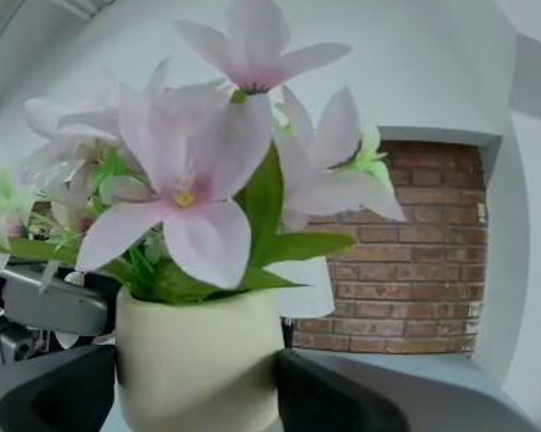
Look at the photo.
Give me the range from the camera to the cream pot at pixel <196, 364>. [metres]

approx. 0.060 m

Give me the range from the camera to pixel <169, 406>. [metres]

approx. 0.054 m

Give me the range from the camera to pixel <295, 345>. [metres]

approx. 0.667 m

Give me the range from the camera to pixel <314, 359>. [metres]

approx. 0.070 m

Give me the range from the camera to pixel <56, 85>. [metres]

approx. 0.908 m

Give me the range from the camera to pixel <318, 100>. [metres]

approx. 0.608 m

